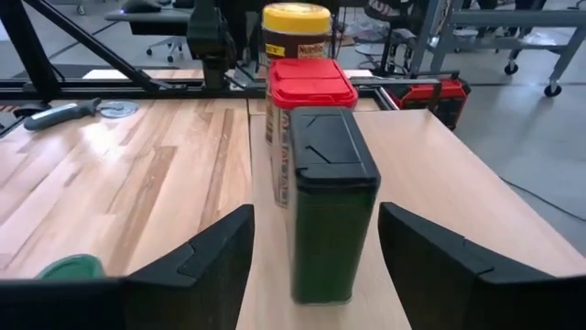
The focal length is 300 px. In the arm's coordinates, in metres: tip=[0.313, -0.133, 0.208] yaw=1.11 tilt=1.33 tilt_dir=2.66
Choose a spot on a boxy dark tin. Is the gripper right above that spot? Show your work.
Boxy dark tin: at (325, 215)
Going straight down, the gripper lands at: (319, 216)
Offset right in the image ≈ 0.002 m
Offset up in the image ≈ 0.002 m
Image right, in the arm's axes = (cos(yaw), sin(yaw)) = (cos(1.11), sin(1.11)) = (0.445, 0.896)
Image up, in the arm's axes = (-sin(yaw), cos(yaw)) = (-0.896, 0.445)
Move = offset right × image right + offset up × image up = 0.002 × (0.445, 0.896) + 0.002 × (-0.896, 0.445) = (-0.001, 0.003) m
New position = tip + move = (0.313, -0.133) + (-0.001, 0.003) = (0.312, -0.130) m
Length of the move = √((-0.001)² + 0.003²) = 0.003 m
Lined up (within 0.02 m)? 0.003 < 0.02, so yes
